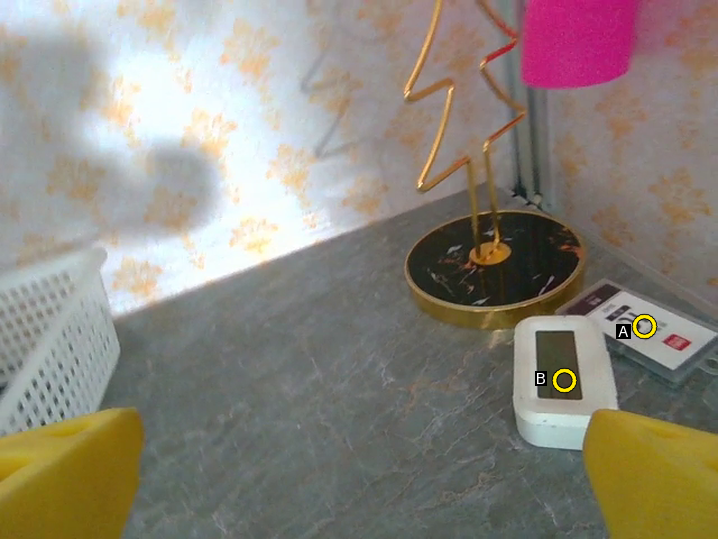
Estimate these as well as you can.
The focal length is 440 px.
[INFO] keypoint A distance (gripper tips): 0.28 m.
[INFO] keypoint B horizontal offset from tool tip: Right: 0.12 m.
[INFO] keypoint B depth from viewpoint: 0.26 m.
